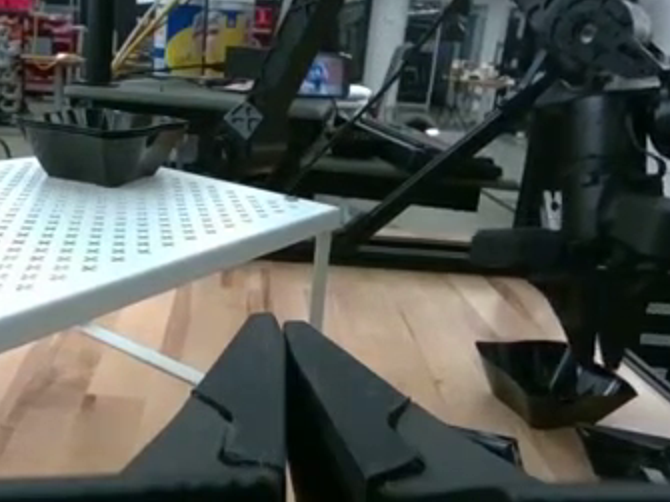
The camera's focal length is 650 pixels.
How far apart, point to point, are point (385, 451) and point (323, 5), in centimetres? 63.0
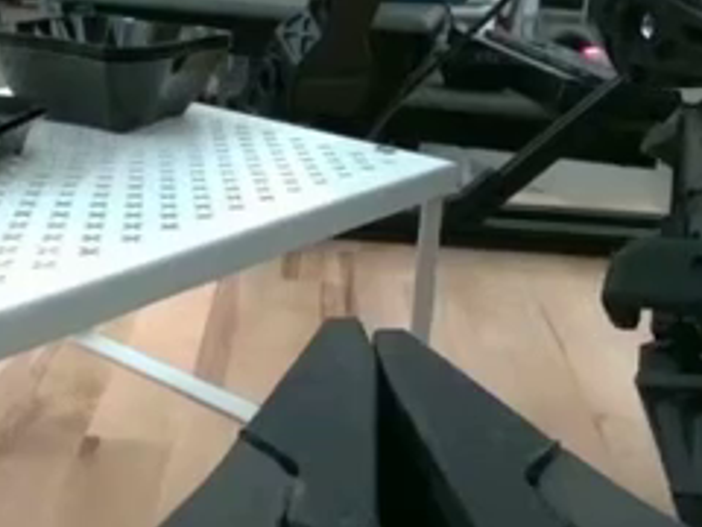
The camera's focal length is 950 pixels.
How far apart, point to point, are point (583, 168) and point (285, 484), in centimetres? 89.7
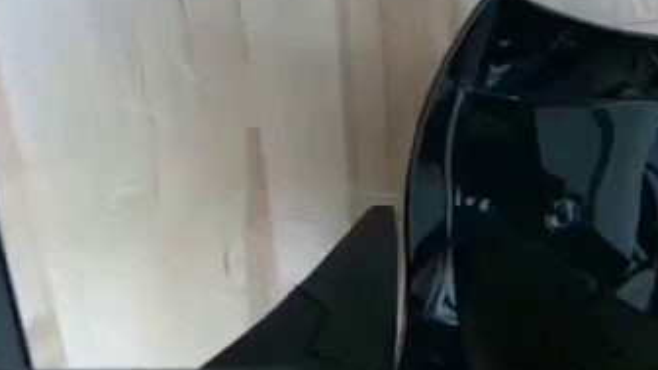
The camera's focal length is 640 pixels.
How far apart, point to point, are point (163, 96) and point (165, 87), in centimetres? 0.2
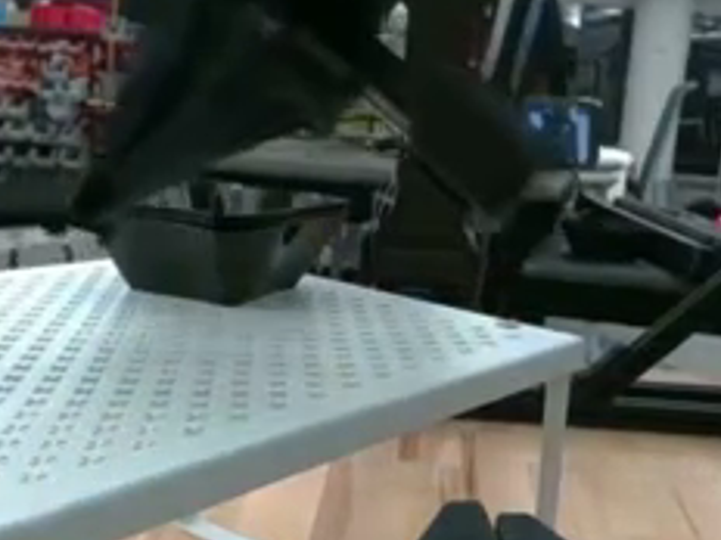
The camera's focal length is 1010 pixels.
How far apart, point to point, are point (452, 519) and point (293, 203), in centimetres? 36.3
